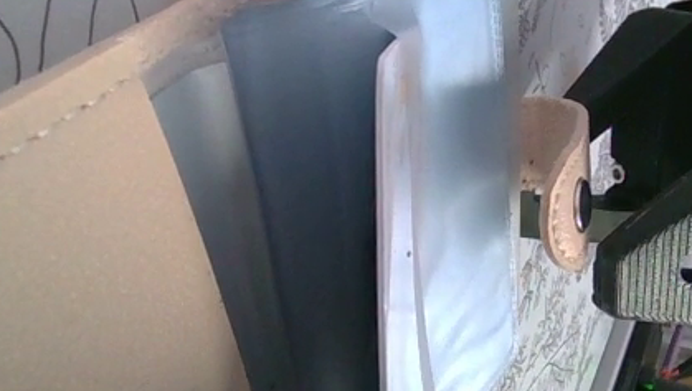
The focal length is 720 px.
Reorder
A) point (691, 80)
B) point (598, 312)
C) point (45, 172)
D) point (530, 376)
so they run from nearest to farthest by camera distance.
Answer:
point (45, 172) → point (691, 80) → point (530, 376) → point (598, 312)

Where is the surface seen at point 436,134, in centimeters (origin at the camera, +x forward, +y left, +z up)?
(12.6, -1.6, 1.1)

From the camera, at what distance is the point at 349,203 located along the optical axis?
109mm

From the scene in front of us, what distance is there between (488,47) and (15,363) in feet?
0.338

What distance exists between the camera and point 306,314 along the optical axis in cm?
10.6

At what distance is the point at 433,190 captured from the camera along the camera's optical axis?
128 millimetres

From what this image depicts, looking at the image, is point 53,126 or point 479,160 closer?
point 53,126

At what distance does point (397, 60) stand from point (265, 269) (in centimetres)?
3.8

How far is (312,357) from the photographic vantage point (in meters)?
0.109

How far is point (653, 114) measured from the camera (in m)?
0.183

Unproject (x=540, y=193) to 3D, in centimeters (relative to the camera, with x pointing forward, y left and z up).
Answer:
(16.2, -4.5, 0.0)

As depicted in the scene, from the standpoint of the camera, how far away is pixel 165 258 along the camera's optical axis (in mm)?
79

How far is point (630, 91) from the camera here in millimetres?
174

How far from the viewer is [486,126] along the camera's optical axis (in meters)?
0.143

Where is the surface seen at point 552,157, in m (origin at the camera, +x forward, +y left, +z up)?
(0.159, -0.047, 0.009)

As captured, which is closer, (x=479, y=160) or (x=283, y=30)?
(x=283, y=30)

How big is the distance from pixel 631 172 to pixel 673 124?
0.054ft

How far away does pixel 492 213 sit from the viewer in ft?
0.498

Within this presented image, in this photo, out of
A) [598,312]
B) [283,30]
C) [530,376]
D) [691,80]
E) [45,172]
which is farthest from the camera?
[598,312]

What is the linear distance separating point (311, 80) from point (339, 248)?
0.027 metres

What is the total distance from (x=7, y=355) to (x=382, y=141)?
5.9 cm

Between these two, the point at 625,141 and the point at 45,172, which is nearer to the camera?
the point at 45,172
